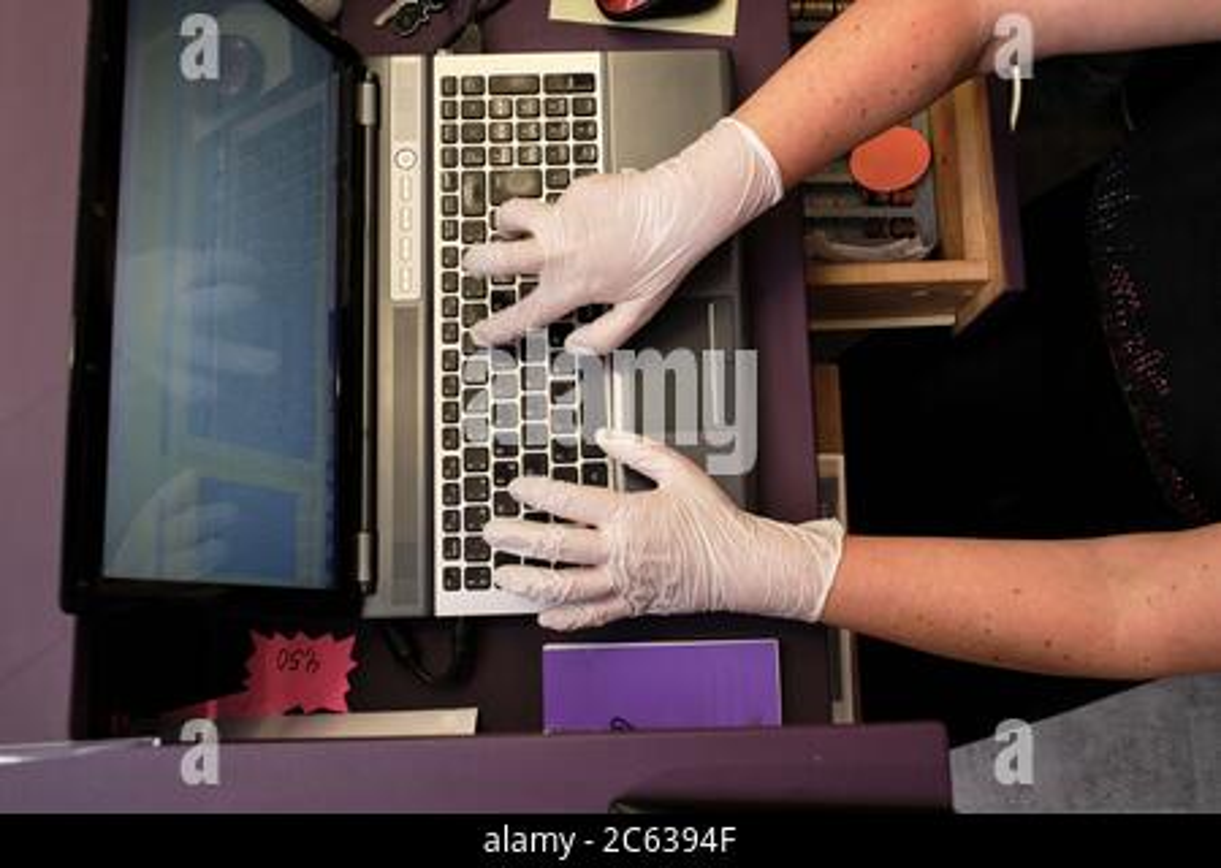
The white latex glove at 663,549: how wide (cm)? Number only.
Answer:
10.5
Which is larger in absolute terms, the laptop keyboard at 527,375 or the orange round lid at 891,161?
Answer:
laptop keyboard
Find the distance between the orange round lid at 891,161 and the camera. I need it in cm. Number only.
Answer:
118.4
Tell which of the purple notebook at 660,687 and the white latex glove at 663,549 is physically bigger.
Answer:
white latex glove
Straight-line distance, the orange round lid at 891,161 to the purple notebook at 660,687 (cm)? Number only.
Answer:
45.8
